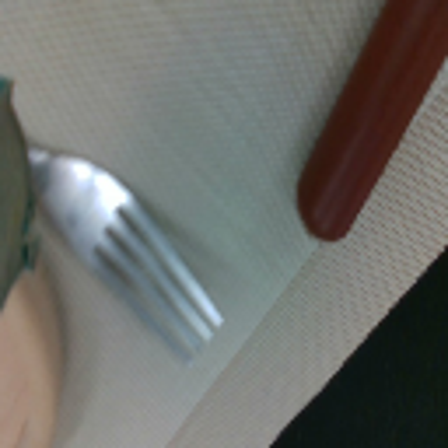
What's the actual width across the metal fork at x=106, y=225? 1.0 in
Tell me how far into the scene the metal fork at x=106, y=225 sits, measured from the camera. 5.3 in
